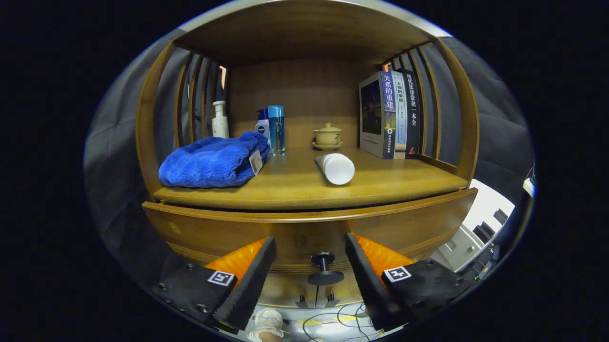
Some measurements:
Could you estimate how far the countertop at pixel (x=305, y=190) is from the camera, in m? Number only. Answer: 0.179
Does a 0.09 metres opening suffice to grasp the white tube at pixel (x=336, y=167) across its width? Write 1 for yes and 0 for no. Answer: 1
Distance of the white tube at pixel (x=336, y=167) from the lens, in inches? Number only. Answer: 7.1
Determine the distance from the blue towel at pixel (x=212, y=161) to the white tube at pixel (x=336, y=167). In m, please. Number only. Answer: 0.152
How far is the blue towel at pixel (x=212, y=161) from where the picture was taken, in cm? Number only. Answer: 16.7
